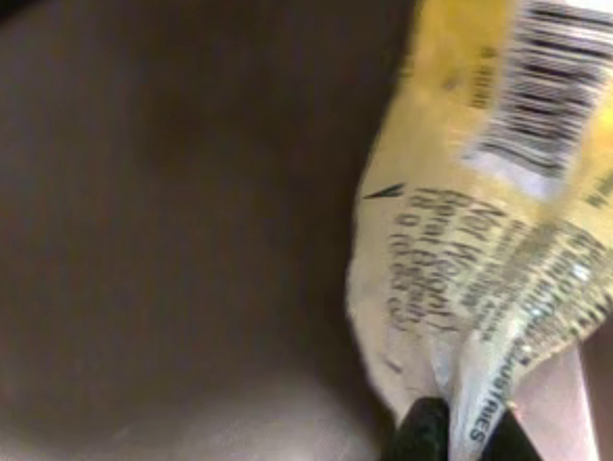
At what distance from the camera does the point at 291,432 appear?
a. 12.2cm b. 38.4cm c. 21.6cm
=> a. 12.2cm
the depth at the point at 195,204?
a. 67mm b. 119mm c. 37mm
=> b. 119mm
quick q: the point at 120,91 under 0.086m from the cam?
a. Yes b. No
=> b. No
